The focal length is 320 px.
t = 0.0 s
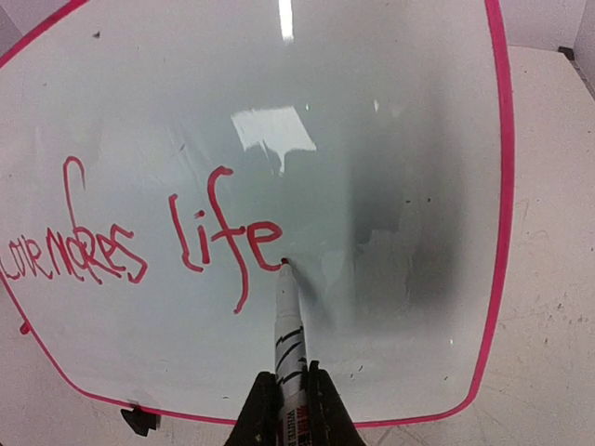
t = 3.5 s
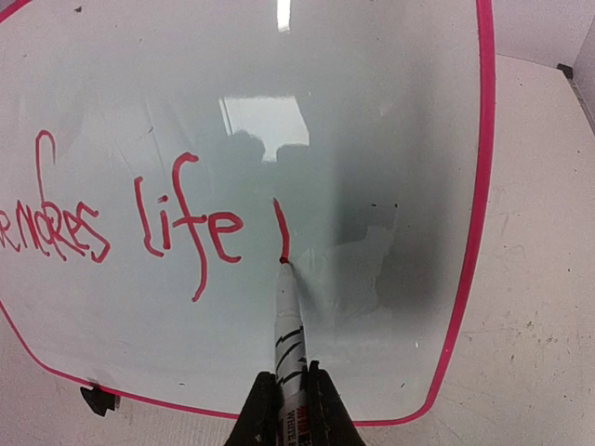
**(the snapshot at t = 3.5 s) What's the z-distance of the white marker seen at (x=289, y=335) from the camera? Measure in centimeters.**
9.8

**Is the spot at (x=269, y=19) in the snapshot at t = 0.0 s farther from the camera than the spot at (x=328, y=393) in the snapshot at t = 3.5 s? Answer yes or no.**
Yes.

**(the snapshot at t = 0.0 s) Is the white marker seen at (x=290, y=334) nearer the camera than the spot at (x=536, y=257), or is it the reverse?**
white marker seen at (x=290, y=334)

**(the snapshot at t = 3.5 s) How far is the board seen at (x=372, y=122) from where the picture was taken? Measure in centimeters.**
10.6

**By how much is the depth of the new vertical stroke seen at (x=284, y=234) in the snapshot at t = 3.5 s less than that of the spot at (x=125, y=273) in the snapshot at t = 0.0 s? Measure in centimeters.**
2.9

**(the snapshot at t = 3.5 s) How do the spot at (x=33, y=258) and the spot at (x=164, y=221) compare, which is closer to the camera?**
spot at (x=164, y=221)

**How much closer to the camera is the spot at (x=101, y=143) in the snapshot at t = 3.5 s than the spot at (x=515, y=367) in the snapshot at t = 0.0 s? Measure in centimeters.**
6.8

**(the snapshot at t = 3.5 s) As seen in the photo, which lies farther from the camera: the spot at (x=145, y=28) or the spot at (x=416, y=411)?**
spot at (x=416, y=411)

